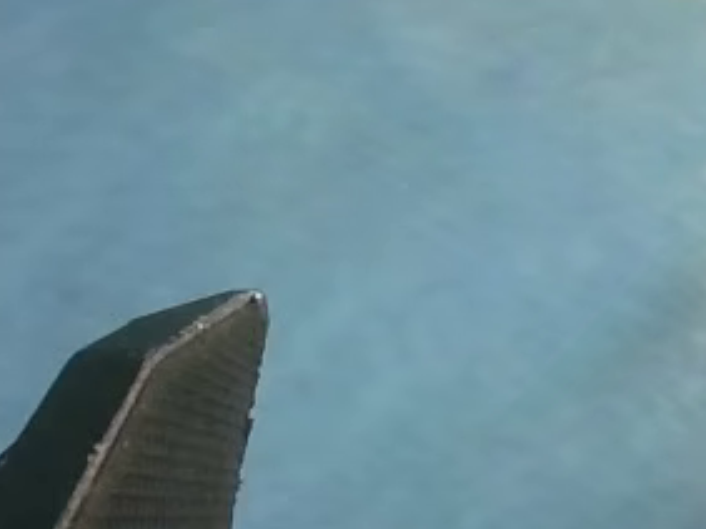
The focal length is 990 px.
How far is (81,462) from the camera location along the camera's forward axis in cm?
7.2

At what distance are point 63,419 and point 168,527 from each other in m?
0.013

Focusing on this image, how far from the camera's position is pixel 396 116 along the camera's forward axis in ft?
0.804

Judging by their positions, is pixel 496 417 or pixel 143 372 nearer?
pixel 143 372

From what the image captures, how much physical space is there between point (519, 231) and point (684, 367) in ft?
0.158

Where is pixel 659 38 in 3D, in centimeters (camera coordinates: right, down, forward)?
(9.0, -6.6, 28.0)

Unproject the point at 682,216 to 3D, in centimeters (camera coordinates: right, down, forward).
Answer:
(7.5, -1.1, 21.7)

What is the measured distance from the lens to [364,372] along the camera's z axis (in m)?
0.182

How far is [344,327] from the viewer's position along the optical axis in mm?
191

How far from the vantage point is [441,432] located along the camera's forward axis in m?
0.171

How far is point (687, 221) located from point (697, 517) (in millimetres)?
80

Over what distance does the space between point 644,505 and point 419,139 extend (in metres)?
0.110

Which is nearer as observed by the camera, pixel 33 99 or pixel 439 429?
pixel 439 429

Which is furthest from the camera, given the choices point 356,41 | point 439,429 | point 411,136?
point 356,41

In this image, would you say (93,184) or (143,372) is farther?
(93,184)

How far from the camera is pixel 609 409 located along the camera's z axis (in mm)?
175

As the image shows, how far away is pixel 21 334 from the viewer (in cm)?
18.9

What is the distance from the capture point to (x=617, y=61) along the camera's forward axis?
26.9cm

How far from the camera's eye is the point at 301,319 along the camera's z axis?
0.629 feet

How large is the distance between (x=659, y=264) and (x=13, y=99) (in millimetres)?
156

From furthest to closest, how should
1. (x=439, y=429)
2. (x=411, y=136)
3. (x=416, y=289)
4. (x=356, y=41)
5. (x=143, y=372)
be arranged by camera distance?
(x=356, y=41) > (x=411, y=136) > (x=416, y=289) > (x=439, y=429) > (x=143, y=372)

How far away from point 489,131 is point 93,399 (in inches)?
6.98

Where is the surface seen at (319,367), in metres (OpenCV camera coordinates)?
(-0.005, 0.019, 0.183)
